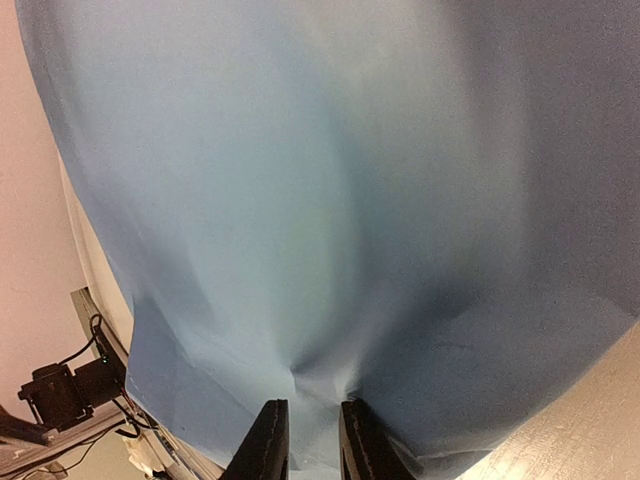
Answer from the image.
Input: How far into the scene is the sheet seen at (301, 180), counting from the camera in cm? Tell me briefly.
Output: Maybe 8.0 cm.
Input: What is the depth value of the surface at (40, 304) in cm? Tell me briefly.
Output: It's roughly 47.4 cm from the lens.
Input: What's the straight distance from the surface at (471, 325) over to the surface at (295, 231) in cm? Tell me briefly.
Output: Looks like 4.7 cm.
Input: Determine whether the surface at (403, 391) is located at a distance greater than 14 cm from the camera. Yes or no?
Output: no
